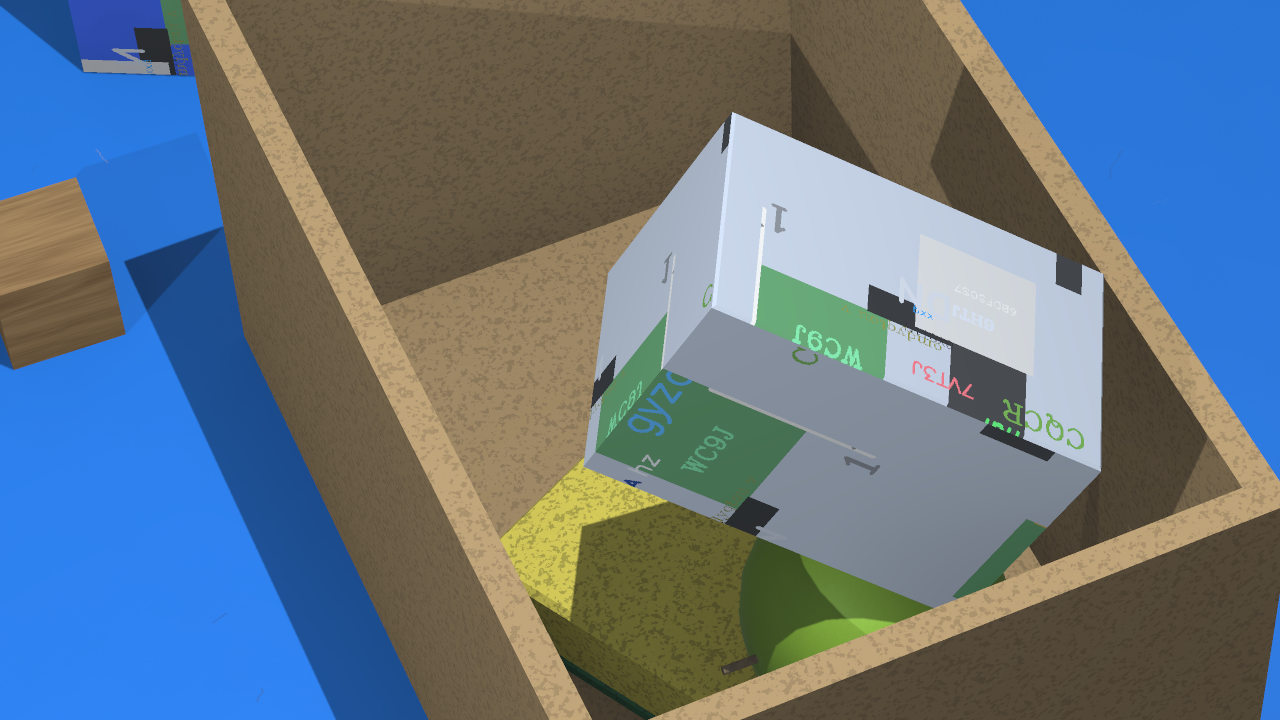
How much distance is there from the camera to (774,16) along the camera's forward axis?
1.280 metres

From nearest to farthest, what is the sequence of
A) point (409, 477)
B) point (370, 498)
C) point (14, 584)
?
1. point (409, 477)
2. point (370, 498)
3. point (14, 584)

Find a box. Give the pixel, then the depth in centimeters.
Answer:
(848, 368), 101.0 centimeters

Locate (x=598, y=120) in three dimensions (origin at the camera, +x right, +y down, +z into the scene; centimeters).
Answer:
(-1.3, -7.6, 128.2)

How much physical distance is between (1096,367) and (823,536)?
84 mm

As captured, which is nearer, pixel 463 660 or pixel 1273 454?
pixel 463 660

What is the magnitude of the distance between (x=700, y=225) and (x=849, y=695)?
4.94 inches

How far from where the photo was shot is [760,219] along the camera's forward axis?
1025 millimetres

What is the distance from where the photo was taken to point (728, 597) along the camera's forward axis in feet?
3.848

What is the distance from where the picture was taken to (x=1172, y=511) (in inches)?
43.44

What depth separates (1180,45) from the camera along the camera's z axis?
4.480 ft

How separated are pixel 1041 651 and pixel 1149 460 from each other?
85 millimetres

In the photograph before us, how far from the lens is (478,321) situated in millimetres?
1301

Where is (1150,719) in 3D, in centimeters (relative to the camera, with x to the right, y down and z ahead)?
(13.9, 9.8, 109.8)

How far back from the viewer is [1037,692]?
1061mm

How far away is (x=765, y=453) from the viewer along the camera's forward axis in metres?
1.037

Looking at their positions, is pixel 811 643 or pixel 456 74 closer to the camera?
pixel 811 643

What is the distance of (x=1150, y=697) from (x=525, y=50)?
29.7 cm
